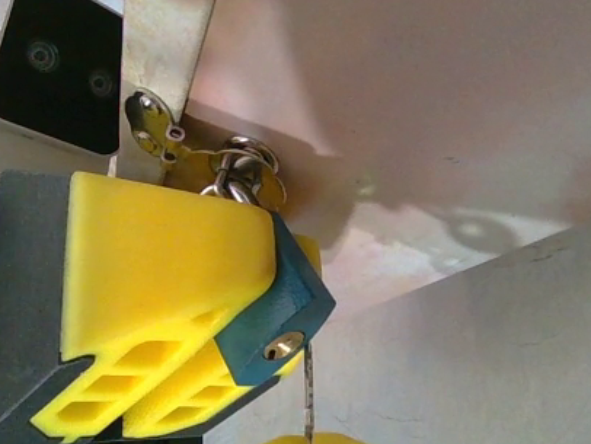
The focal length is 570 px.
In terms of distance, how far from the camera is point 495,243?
11.8cm

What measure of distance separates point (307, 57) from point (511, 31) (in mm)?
30

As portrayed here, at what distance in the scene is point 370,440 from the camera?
0.828ft

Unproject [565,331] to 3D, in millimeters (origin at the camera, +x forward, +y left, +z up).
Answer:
(164, -79, -32)

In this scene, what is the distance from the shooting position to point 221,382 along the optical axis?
11.7 cm

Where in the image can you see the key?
(309, 401)

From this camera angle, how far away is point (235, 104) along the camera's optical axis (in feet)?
0.341

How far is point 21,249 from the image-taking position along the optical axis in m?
0.112

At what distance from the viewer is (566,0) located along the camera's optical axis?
0.217 ft

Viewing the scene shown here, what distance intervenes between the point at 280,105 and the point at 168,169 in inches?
1.45

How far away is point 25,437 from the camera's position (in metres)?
0.110

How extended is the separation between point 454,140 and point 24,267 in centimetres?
8.3

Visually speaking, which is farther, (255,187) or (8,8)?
(8,8)

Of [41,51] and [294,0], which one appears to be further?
[41,51]

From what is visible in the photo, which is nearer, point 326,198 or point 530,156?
point 530,156

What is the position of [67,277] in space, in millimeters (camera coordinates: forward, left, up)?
(97, 39, -9)

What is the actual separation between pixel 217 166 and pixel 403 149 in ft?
0.129

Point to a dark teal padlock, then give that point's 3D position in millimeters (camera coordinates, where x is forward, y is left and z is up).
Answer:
(293, 291), at (99, 0, -12)

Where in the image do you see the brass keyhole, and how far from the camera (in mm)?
(278, 347), 103 mm

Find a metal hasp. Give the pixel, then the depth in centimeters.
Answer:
[147,117], 11.4 centimeters

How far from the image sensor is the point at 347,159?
0.109 meters
